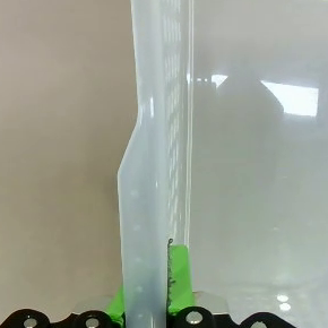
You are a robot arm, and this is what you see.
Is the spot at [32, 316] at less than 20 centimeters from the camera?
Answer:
Yes.
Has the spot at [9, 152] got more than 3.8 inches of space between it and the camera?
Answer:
Yes.
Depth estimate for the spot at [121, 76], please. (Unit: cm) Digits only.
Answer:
21.0
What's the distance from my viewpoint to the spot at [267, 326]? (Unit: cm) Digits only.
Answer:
9.8
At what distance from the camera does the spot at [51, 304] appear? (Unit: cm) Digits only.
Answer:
26.7
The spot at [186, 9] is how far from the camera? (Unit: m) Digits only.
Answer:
0.185
